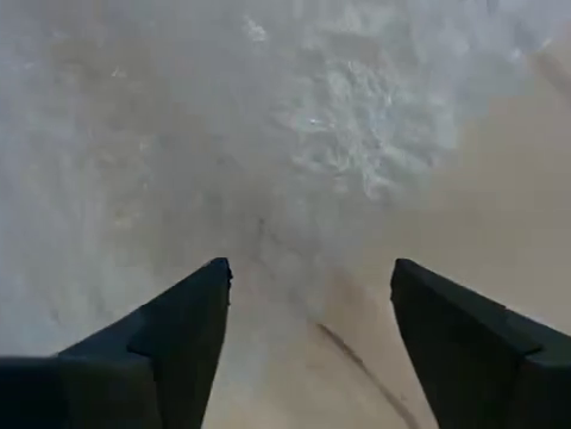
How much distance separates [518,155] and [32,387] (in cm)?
11.4

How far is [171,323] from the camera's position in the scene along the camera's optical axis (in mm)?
68

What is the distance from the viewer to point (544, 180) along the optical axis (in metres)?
0.102

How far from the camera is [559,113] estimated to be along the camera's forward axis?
0.325 ft

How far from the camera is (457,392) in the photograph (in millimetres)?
75

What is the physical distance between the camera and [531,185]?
0.337 feet

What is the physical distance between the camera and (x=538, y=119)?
0.100 m

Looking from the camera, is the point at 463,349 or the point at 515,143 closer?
the point at 463,349

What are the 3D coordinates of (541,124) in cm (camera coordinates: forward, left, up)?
(10.0, -6.7, 2.4)

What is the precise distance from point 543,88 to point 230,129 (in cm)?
8.4

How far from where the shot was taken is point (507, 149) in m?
0.103

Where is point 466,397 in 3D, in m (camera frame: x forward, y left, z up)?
(0.071, -0.034, -0.034)

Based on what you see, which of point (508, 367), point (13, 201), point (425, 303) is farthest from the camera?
point (13, 201)

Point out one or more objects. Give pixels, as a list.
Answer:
- wrap [370,109]

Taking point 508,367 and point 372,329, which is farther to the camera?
point 372,329

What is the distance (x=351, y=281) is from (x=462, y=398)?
0.144ft

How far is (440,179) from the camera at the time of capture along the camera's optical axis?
0.107 m

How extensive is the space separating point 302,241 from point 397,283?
0.028m
